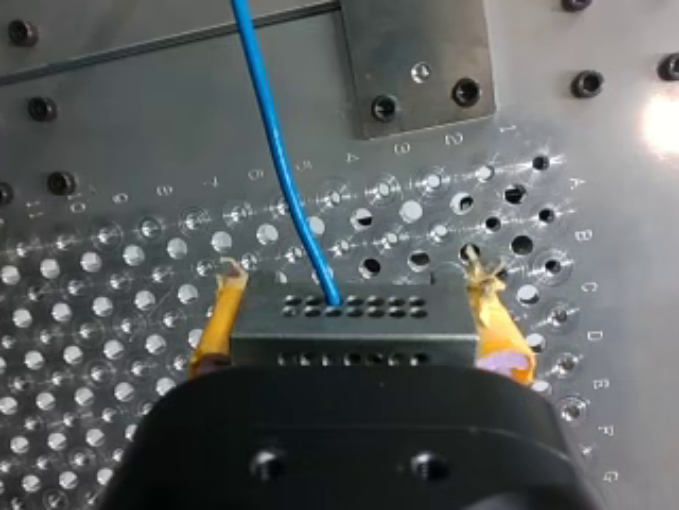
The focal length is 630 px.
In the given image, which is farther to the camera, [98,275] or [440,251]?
[98,275]

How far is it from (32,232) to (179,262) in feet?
0.222

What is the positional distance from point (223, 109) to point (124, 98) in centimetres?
4.2

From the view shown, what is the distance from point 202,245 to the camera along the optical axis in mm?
269

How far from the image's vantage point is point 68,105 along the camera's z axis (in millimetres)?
267

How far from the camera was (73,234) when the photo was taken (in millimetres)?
279

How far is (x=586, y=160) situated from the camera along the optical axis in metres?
0.236

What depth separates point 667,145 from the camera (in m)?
0.230

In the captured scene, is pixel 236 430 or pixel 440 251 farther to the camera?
pixel 440 251

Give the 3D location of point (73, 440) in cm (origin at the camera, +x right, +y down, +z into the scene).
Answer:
(-12.4, 8.7, 30.0)

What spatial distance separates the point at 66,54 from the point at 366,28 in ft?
0.404

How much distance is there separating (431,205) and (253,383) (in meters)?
0.174

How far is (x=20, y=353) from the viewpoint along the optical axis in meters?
0.295

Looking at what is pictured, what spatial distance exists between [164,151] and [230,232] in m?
0.042

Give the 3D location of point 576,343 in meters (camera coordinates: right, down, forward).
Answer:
(0.094, 0.035, 0.250)

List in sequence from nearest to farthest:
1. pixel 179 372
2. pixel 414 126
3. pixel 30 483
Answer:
pixel 414 126 → pixel 179 372 → pixel 30 483

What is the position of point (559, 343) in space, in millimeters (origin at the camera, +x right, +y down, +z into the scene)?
(87, 35, 251)

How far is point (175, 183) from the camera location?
266 mm

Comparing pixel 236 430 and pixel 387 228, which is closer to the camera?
pixel 236 430

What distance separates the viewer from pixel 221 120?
0.843ft

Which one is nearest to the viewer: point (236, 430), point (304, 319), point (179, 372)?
point (236, 430)

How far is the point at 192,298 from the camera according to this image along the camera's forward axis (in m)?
0.275

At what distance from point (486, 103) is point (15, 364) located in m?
0.238
